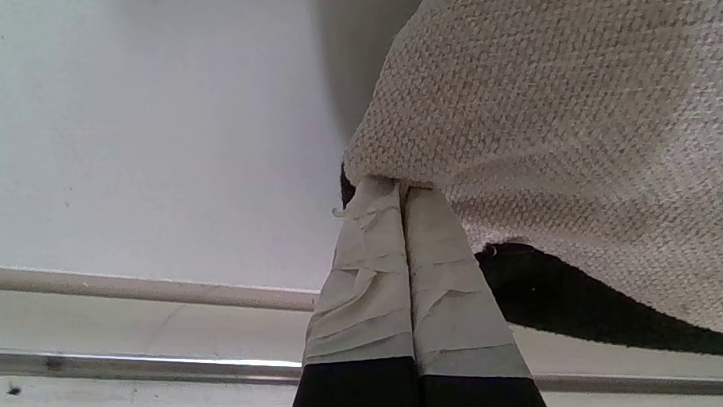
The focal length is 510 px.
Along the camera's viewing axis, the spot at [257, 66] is 17.7 cm out.
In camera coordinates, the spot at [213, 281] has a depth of 18.3 cm.
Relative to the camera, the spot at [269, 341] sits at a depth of 19.0 cm.
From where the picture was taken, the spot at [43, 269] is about 16.7 cm away.
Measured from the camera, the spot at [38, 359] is 17.0 cm away.
